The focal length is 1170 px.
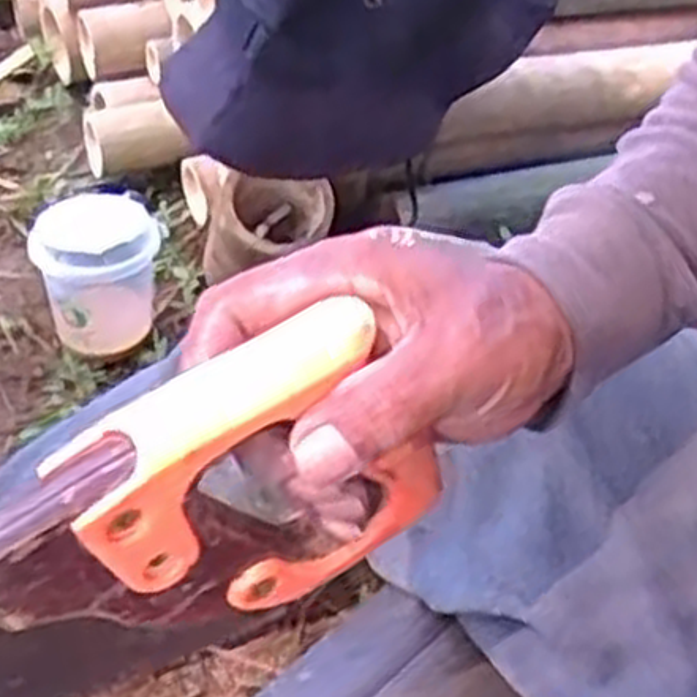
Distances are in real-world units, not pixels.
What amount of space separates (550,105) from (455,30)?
267 millimetres

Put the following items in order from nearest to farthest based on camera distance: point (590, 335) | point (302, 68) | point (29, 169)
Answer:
1. point (590, 335)
2. point (302, 68)
3. point (29, 169)

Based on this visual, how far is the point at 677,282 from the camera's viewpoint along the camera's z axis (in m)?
0.407

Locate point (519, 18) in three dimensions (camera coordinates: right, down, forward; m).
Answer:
(0.111, -0.214, 0.752)

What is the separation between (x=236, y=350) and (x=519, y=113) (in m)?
0.664

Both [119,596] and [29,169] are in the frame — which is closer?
[119,596]

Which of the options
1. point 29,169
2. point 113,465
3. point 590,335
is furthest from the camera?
point 29,169

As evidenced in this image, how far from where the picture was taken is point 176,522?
1.126ft

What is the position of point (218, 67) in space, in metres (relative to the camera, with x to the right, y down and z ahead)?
(-0.077, -0.168, 0.691)

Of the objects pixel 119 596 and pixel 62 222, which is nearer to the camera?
pixel 119 596

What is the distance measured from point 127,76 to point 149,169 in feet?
0.318

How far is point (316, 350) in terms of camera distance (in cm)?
34.5

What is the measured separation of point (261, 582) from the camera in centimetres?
39.1

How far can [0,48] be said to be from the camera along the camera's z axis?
114.6 centimetres

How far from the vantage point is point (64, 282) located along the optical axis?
81.6 cm

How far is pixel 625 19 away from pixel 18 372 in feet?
1.914

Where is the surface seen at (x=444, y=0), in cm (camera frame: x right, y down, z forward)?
(5.8, -21.1, 70.2)

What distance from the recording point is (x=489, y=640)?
555mm

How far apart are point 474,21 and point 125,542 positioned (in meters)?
0.488

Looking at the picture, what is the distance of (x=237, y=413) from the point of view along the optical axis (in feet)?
1.101

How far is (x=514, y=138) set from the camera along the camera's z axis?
3.145 ft

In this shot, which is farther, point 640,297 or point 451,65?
point 451,65

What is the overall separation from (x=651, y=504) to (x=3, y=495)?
0.341m
